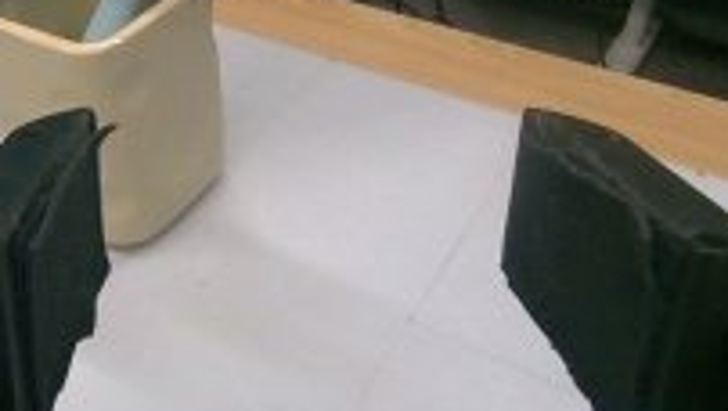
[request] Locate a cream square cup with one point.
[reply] (109, 84)
